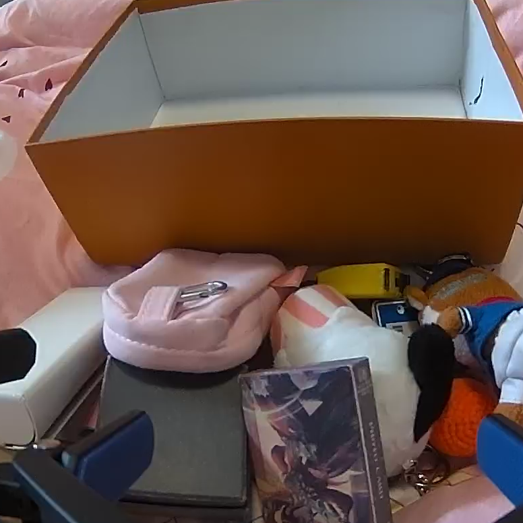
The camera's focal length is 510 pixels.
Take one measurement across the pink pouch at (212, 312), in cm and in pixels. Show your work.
Actual span ~ 9.0 cm
Edges: (102, 305), (273, 316)
Span in pixels = sqrt((273 - 102)**2 + (316 - 305)**2) = 171 px
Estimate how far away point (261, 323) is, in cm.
26.3
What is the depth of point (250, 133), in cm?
24.9
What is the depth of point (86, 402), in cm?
23.5
